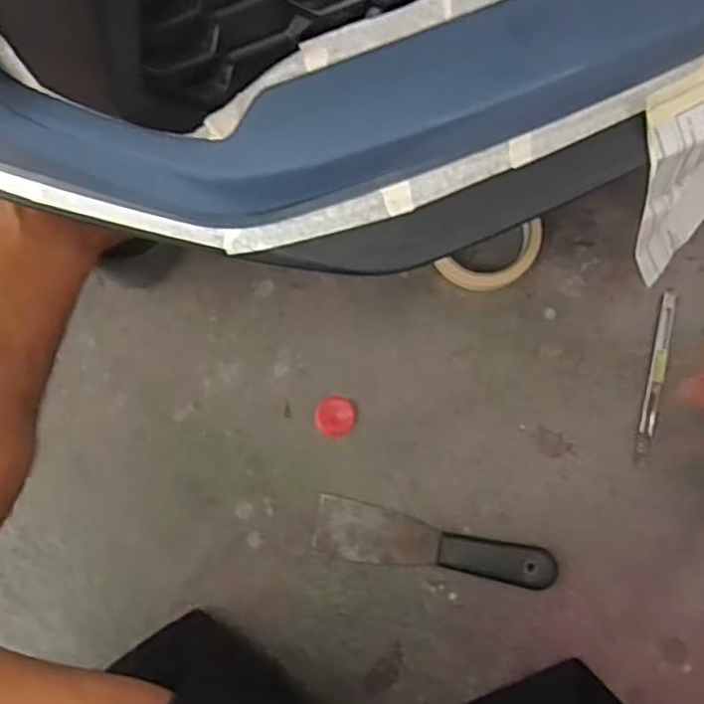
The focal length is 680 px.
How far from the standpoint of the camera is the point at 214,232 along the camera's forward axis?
0.406m

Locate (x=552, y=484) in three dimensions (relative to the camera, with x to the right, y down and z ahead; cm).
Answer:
(17.1, 11.3, 57.7)

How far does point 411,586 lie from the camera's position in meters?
0.569

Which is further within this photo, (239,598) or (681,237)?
(239,598)

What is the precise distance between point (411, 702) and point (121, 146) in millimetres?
483

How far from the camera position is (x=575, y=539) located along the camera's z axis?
1.856ft

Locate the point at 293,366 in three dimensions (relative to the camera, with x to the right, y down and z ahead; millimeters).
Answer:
(-51, 13, 598)

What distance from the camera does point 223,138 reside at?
13.63 inches

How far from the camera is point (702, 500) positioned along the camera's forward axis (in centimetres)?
57.5

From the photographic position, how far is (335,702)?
1.845 ft

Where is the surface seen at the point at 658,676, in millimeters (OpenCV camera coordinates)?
(246, 260, 544)

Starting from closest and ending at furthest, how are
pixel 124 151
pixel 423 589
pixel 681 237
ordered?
pixel 124 151 → pixel 681 237 → pixel 423 589

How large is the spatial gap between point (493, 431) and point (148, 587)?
323 millimetres

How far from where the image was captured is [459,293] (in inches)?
23.56

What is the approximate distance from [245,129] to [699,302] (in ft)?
1.446

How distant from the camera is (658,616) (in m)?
0.563

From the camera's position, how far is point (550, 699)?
0.498m

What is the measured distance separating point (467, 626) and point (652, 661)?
0.492 ft

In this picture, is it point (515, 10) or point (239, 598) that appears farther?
point (239, 598)

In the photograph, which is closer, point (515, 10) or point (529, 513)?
point (515, 10)

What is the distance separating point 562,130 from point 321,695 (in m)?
0.471

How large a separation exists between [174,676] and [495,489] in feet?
0.952

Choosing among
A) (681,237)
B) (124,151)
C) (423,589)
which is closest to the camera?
(124,151)
